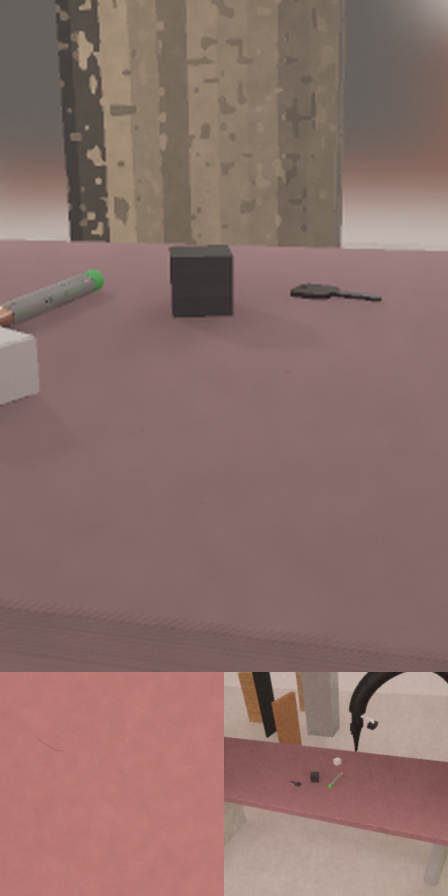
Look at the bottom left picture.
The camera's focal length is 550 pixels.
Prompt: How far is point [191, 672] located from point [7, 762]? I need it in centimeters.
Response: 7.1

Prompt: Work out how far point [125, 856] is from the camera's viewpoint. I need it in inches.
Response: 8.0

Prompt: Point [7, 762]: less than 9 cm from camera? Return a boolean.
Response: false

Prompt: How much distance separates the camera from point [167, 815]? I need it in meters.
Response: 0.202

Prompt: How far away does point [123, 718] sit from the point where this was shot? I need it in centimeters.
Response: 19.4

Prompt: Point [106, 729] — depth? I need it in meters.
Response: 0.194

